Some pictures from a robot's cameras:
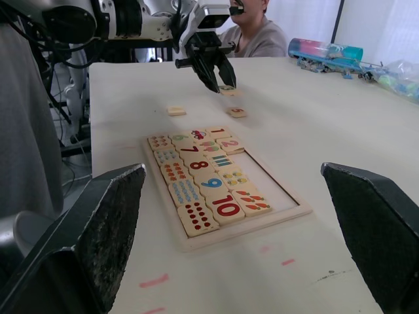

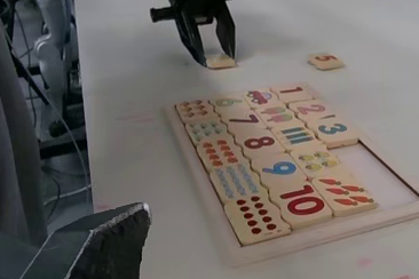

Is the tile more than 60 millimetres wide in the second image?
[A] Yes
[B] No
B

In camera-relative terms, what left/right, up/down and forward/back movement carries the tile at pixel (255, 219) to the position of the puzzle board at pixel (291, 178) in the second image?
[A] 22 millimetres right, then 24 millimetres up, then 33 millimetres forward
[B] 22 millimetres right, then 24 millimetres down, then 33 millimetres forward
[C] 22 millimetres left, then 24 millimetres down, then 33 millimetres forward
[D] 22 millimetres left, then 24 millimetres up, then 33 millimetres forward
A

